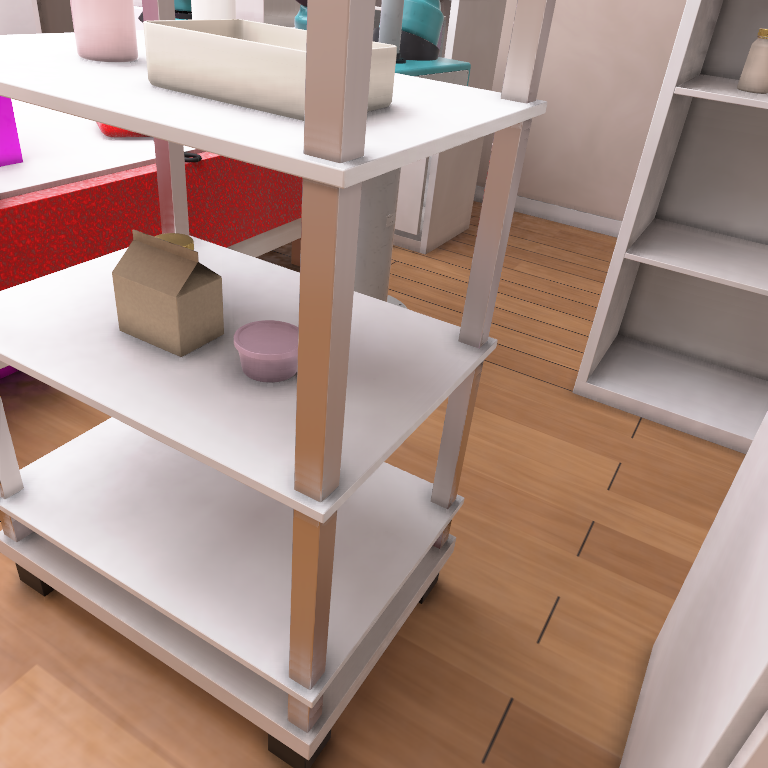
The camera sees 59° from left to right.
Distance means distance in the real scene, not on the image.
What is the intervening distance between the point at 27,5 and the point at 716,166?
3091mm

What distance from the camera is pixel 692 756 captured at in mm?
592

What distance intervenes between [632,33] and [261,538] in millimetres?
2783

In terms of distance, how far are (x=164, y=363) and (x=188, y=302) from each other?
8.9cm

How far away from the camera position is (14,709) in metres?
1.04

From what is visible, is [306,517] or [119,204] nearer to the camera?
[306,517]

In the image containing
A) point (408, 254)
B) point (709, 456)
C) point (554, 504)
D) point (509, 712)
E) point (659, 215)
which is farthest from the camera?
point (408, 254)

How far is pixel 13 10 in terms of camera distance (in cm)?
307.5

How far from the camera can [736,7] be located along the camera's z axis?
1.72 m

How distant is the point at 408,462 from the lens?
5.405 ft

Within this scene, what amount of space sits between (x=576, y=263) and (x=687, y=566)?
5.694 ft

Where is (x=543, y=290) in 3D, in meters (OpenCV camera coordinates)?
(0.623, -0.365, 2.622)

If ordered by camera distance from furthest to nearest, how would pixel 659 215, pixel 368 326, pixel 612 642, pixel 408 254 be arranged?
pixel 408 254 > pixel 659 215 > pixel 612 642 > pixel 368 326

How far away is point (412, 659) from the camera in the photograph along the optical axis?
3.886 ft

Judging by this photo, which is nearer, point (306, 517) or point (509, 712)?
point (306, 517)

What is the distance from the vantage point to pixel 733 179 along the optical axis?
1881 millimetres

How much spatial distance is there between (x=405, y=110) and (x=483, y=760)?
3.106 ft

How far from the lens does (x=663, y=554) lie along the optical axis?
1462 mm

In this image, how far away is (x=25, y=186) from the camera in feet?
4.89

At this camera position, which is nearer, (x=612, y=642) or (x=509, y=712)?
(x=509, y=712)

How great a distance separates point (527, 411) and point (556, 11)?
206.8cm

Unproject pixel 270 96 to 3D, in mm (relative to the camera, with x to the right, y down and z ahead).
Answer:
(-107, -270, 631)

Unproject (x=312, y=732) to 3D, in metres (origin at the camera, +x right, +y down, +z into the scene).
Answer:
(-0.100, 0.485, 0.935)
